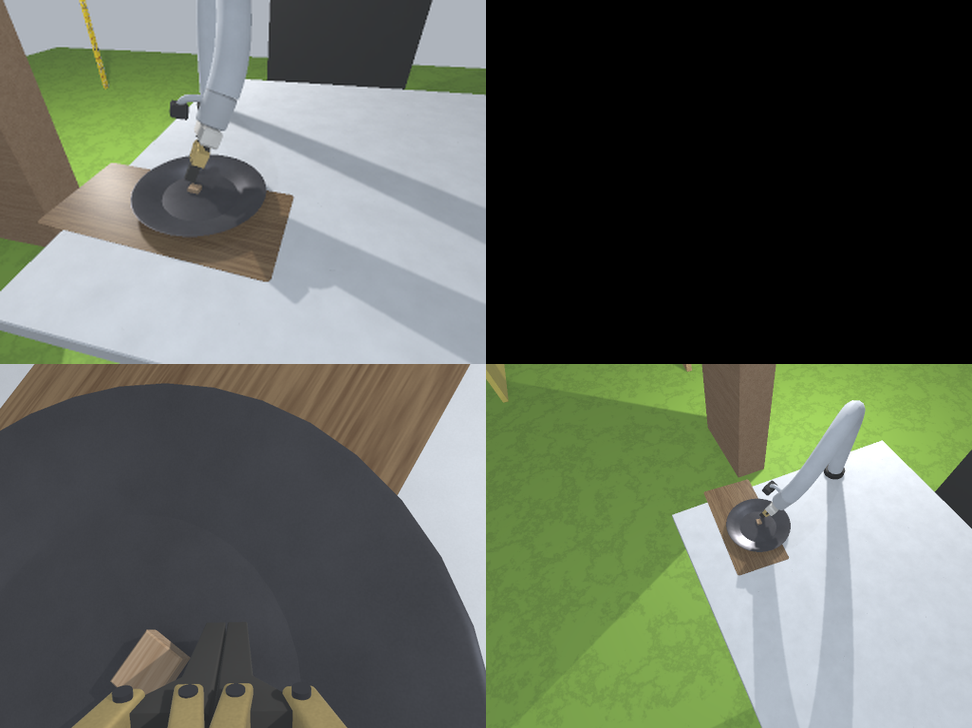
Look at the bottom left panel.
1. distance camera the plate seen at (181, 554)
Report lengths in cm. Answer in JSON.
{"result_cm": 14.4}
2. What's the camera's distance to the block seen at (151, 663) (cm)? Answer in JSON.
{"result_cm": 12.5}
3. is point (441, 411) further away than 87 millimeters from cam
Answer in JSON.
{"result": true}
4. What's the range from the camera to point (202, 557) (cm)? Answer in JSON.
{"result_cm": 14.2}
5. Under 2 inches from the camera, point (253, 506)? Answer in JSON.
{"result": false}
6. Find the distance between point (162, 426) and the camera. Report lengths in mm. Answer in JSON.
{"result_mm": 148}
